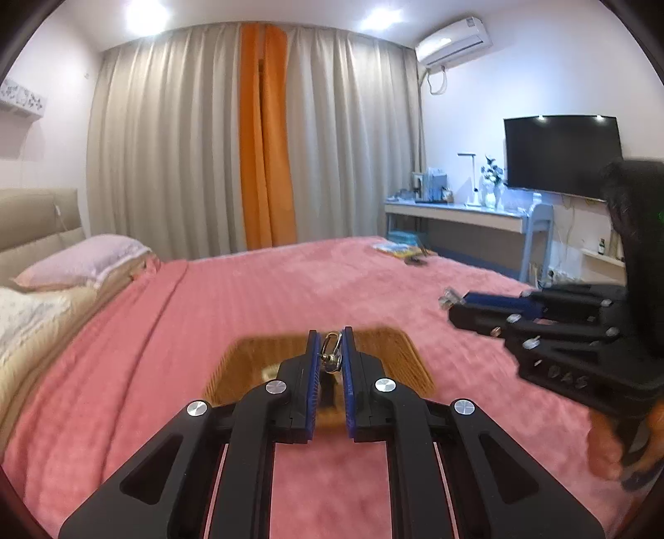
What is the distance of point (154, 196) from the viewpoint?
5.124 ft

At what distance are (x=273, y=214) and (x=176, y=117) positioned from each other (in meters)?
1.181

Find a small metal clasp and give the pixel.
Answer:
(330, 352)

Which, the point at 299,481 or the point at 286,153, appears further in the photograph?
the point at 286,153

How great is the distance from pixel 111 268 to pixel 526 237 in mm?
1986

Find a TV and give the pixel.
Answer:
(562, 155)

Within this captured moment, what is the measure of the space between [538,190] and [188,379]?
203.9cm

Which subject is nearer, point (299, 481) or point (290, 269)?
point (299, 481)

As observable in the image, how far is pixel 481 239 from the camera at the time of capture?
169.6 centimetres

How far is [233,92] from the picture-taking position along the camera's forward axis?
154.6 cm

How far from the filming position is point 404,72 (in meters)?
2.052

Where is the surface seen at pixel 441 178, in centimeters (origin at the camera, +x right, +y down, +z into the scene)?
(103.0, -90.6, 212.3)

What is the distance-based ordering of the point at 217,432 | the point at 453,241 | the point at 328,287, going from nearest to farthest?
1. the point at 217,432
2. the point at 328,287
3. the point at 453,241

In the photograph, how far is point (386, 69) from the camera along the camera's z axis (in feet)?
6.474

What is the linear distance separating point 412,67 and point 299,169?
5.920 ft

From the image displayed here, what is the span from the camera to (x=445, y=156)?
2074 mm

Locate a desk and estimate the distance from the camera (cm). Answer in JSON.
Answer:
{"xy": [456, 211], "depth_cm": 151.8}

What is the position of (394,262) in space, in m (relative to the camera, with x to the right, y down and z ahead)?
(0.253, -0.050, 1.017)

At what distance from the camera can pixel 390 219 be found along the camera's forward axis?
236.4 cm

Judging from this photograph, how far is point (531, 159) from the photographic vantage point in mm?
1231
